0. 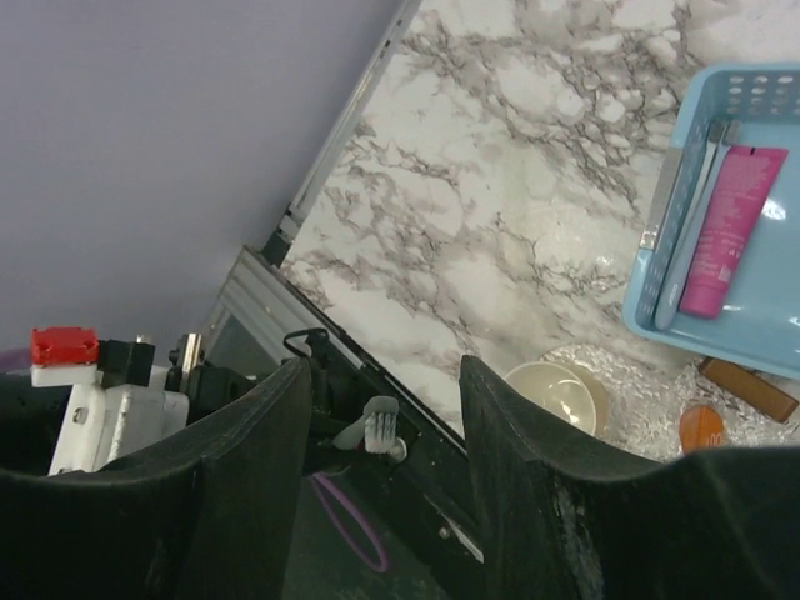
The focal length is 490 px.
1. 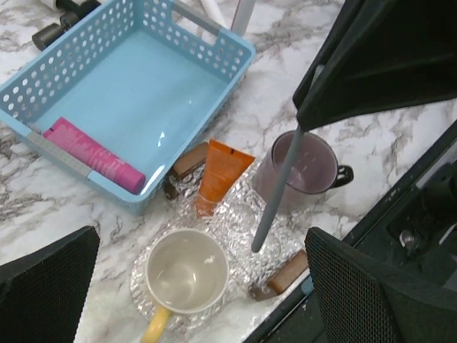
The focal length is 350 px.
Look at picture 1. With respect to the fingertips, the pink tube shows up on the left side of the frame.
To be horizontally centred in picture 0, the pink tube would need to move left.
